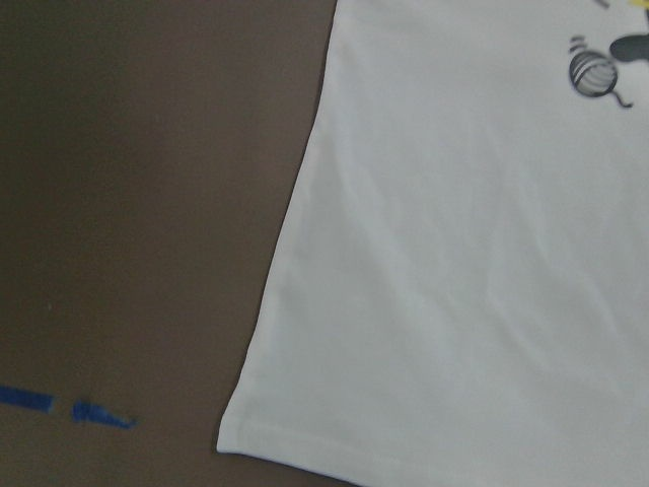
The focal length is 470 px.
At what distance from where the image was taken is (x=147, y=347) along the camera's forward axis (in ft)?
0.896

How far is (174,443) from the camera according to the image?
10.73 inches

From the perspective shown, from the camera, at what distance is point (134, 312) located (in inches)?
10.74

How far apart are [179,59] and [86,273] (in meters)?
0.135

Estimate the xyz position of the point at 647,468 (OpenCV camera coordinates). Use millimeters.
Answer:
(196, 135, 284)

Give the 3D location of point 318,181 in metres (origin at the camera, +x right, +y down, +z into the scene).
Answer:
(-0.004, -0.039, 0.279)

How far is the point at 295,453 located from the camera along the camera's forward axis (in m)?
0.275

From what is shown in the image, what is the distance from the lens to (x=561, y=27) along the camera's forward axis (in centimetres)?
28.8

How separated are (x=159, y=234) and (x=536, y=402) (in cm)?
24.4

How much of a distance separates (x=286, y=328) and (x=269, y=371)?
27 mm

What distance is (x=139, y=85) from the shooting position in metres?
0.274

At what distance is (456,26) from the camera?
285 millimetres

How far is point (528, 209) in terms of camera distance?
0.284 meters

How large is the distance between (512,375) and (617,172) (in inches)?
5.48

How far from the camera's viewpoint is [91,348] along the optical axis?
0.271m

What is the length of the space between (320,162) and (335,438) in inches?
6.40

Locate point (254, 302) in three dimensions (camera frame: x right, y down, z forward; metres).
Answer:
(-0.042, 0.033, 0.277)

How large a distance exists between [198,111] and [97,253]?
0.330 feet
